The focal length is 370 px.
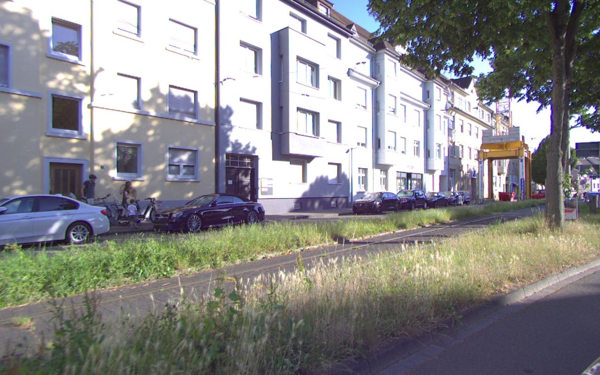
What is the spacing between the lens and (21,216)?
9.68 meters

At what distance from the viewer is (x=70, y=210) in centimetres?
1060

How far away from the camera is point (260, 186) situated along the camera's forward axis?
22.1m

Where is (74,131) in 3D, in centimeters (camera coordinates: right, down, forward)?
(-903, -215, 1487)

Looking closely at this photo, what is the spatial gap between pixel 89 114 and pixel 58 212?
6.27 meters

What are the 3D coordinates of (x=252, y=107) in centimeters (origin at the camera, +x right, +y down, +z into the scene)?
(-283, -453, 2207)

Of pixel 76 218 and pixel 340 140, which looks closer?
pixel 76 218

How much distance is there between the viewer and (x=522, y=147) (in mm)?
45443

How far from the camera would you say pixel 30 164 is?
531 inches

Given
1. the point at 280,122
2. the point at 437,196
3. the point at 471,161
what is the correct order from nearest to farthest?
the point at 280,122 < the point at 437,196 < the point at 471,161

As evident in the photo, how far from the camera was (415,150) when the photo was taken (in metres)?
40.2

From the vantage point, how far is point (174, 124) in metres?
18.0

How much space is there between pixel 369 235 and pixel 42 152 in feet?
40.5

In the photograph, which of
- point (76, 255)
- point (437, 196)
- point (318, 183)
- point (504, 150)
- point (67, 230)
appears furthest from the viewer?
point (504, 150)

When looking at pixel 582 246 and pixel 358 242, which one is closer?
pixel 582 246

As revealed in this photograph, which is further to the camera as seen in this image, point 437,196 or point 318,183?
point 437,196

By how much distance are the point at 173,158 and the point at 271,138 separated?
6689 mm

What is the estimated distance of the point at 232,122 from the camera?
67.4 feet

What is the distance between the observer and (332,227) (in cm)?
1122

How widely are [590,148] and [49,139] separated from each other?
3154 cm

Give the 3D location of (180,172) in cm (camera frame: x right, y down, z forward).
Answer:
(-590, -71, 1845)

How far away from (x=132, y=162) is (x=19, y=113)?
4694 millimetres

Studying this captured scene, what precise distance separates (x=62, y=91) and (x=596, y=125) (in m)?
23.7
